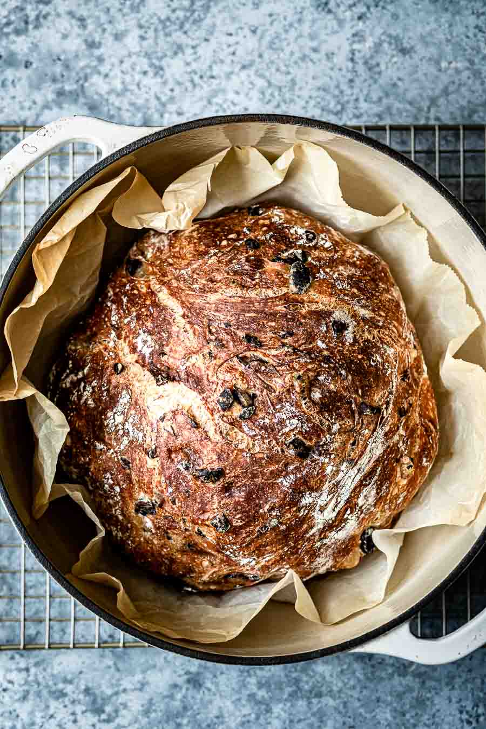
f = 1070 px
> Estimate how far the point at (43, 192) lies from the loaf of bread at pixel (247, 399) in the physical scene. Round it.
20cm
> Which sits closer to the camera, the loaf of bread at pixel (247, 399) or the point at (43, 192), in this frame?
the loaf of bread at pixel (247, 399)
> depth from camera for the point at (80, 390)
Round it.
55cm
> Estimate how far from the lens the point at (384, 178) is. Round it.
55cm
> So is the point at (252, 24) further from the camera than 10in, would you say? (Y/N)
Y
